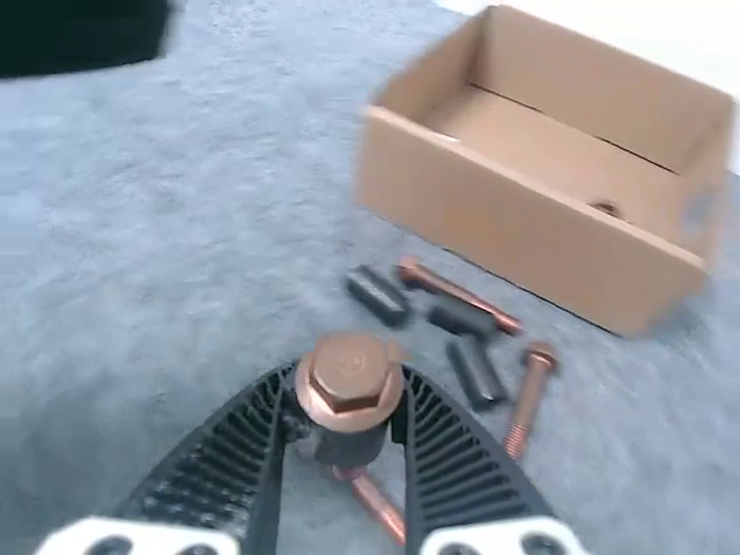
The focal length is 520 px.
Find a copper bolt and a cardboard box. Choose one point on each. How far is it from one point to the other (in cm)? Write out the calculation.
Copper bolt: at (414, 276), depth: about 28.5 cm
Cardboard box: at (525, 121), depth: about 40.8 cm
Gap across the image: about 15.4 cm
Depth gap = 40.8 - 28.5 = 12.3 cm
Total distance = sqrt(gap across the image^2 + depth gap^2) = sqrt(15.4^2 + 12.3^2) = 19.7 cm
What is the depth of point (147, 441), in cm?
22.2
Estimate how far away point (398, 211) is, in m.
0.31
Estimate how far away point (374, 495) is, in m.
0.21
